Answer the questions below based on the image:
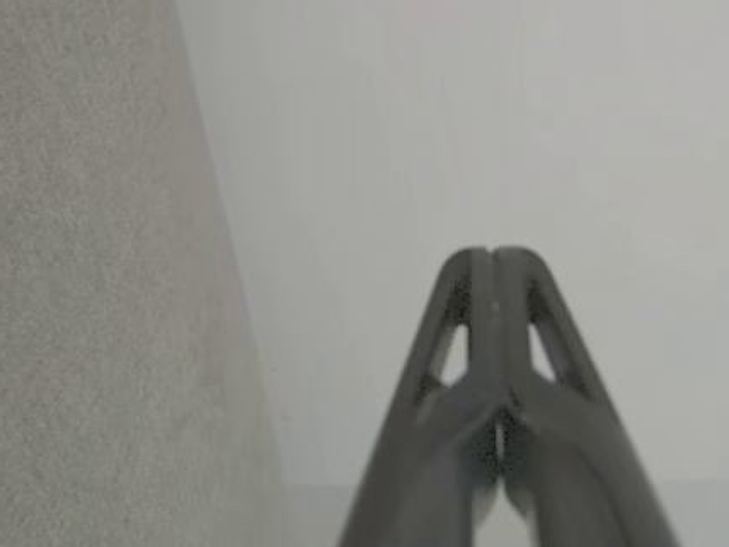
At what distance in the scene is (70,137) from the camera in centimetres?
29.2

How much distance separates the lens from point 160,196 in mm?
368

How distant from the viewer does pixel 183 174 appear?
39.4 cm

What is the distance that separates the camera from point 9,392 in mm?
265

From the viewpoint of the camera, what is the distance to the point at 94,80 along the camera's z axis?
1.004 ft

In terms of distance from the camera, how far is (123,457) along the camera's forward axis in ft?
1.096

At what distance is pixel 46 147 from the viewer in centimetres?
27.7

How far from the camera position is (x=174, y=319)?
0.385m

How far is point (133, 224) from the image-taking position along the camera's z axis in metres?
0.339
